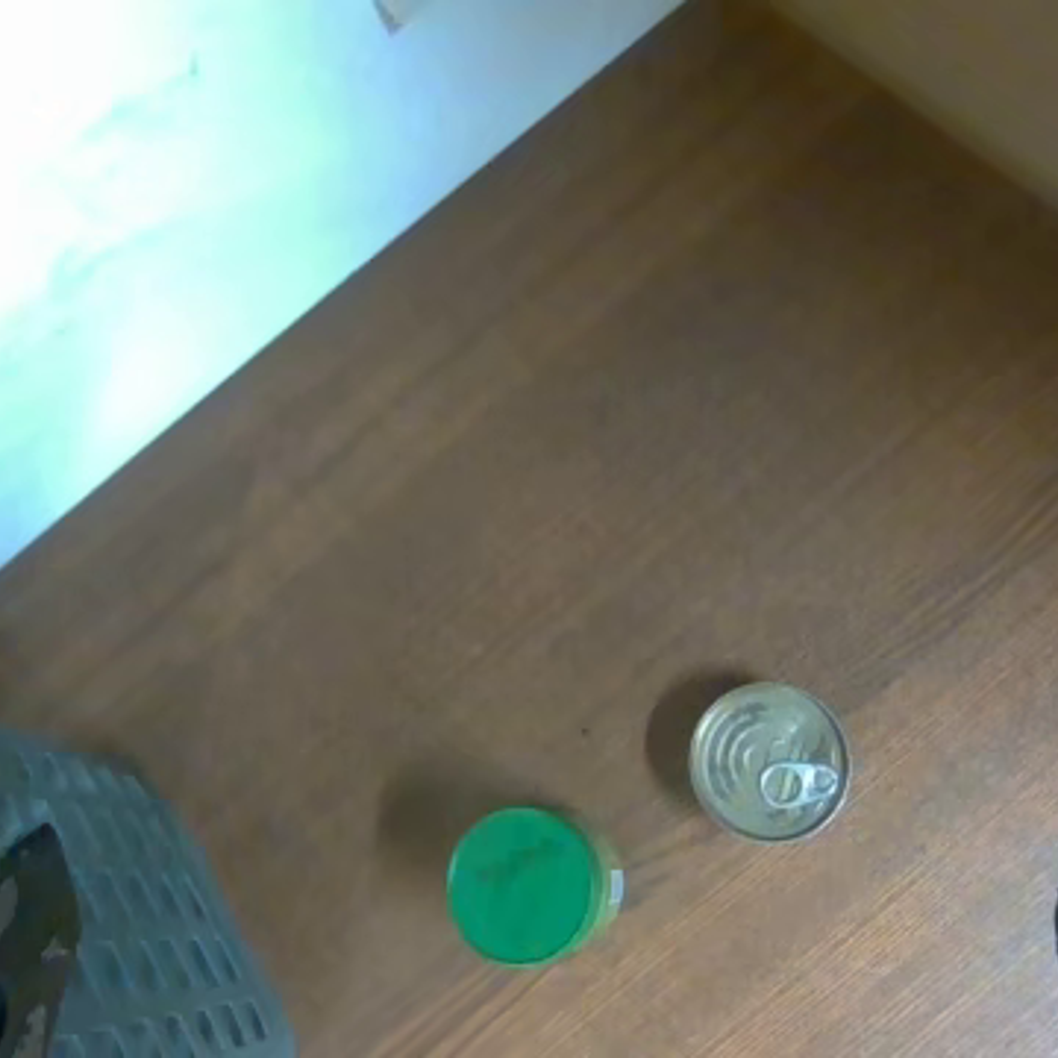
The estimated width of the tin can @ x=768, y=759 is 7 cm.
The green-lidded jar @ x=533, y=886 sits 41 cm from the camera.
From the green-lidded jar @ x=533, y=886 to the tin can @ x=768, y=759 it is 13 cm.
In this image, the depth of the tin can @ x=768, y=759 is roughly 46 cm.
